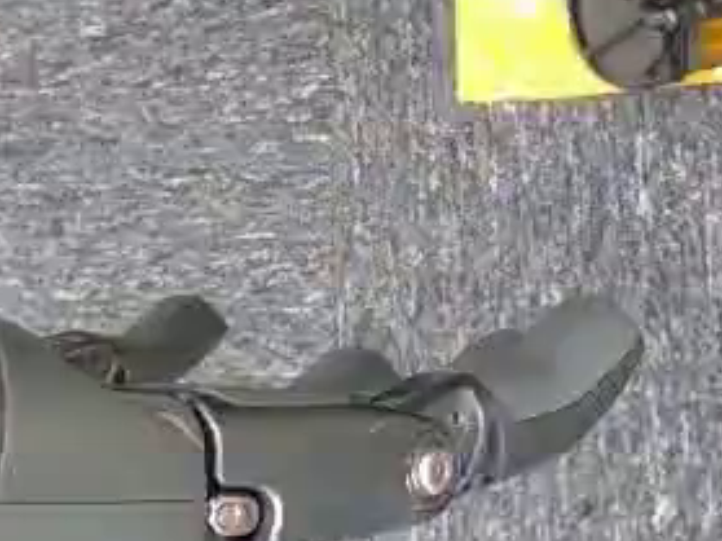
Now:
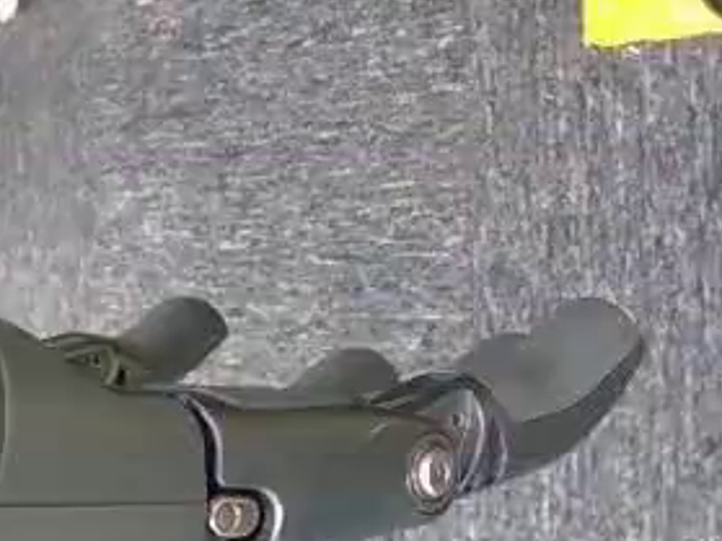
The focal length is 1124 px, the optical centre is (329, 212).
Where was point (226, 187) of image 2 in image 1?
[61, 233]
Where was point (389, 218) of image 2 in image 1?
[245, 271]
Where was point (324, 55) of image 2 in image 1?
[176, 98]
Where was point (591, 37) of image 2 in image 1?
[464, 93]
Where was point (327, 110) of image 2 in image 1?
[178, 155]
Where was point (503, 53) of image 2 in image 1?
[371, 104]
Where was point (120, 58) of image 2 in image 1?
out of view
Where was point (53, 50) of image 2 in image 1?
out of view
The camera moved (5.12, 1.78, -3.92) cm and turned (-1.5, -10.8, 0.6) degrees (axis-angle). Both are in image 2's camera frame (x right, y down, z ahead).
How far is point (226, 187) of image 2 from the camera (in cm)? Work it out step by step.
Match in image 1: (61, 233)
Lens distortion: small
Corrected for the turn = (61, 233) rotated by (1.5, 10.8, -0.6) degrees = (278, 205)
Disparity in x = 278 − 226 = 52 px
Pixels from centre = 278 − 329 = -51 px
Depth = (focal length × move right − pixels from centre × move ahead) ÷ disparity = (1124 × 5.12 − (-51) × (-3.92)) ÷ 52 = (5754.88 − 199.92) ÷ 52 = 5554.96 ÷ 52 = 106.8 cm
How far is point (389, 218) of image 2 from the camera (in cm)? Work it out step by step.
Match in image 1: (245, 271)
Lens distortion: small
Corrected for the turn = (245, 271) rotated by (1.5, 10.8, -0.6) degrees = (458, 241)
Disparity in x = 458 − 389 = 69 px
Pixels from centre = 458 − 329 = 129 px
Depth = (focal length × move right − pixels from centre × move ahead) ÷ disparity = (1124 × 5.12 − 129 × (-3.92)) ÷ 69 = (5754.88 − (-505.68)) ÷ 69 = 6260.56 ÷ 69 = 90.7 cm
